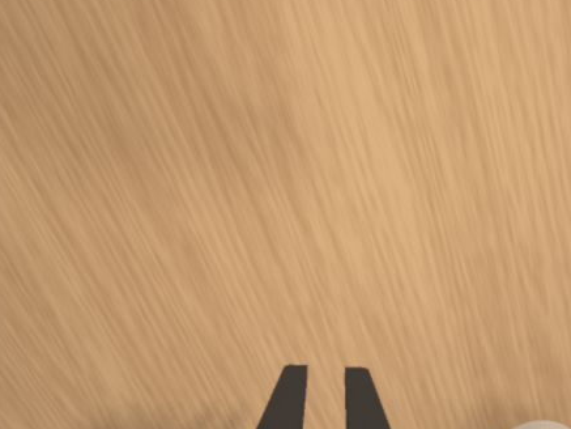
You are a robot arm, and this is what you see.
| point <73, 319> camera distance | 12 inches |
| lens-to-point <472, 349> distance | 10 inches |
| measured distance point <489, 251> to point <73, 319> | 11 inches |
